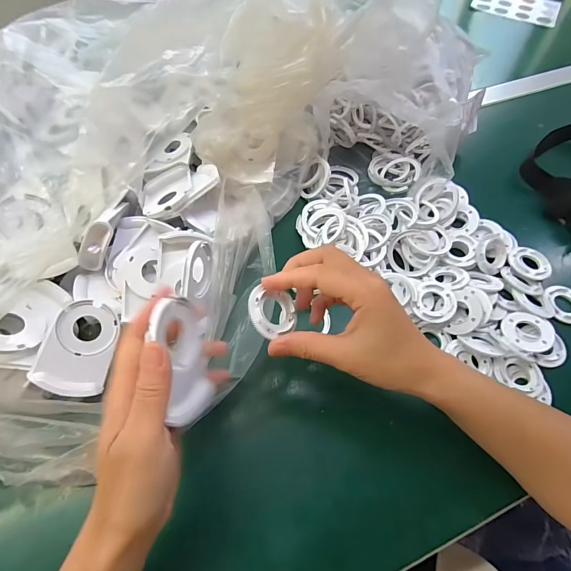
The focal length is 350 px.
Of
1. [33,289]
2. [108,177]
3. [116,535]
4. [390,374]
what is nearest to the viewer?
[116,535]

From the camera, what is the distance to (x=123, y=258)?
0.34 meters

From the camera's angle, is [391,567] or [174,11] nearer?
[391,567]

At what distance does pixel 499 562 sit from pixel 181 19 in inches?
47.65

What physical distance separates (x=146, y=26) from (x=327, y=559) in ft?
1.59

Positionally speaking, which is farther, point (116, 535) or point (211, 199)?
point (211, 199)

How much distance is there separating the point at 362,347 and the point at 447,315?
0.14 metres

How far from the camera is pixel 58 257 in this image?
326mm

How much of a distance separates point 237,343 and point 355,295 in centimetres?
13.9

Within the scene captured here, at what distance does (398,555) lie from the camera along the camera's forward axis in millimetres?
263

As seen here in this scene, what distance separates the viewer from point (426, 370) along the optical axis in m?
0.24

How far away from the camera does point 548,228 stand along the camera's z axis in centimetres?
45.5

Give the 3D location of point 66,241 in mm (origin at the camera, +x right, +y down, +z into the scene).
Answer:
(-207, -42, 329)

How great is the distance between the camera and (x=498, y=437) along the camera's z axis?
256 millimetres

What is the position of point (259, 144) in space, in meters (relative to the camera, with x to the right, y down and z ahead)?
(-0.030, -0.164, 0.406)

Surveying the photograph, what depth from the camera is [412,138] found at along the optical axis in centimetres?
47.1

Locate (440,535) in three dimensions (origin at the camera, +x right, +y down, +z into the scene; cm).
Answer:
(12.0, 19.3, 27.0)

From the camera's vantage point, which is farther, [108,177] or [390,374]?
[108,177]

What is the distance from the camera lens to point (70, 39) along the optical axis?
46.5 centimetres

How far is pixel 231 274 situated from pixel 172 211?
0.09m

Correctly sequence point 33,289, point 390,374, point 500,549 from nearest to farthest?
point 390,374, point 33,289, point 500,549

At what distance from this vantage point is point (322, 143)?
17.14 inches

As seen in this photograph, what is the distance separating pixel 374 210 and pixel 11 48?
46.2 cm
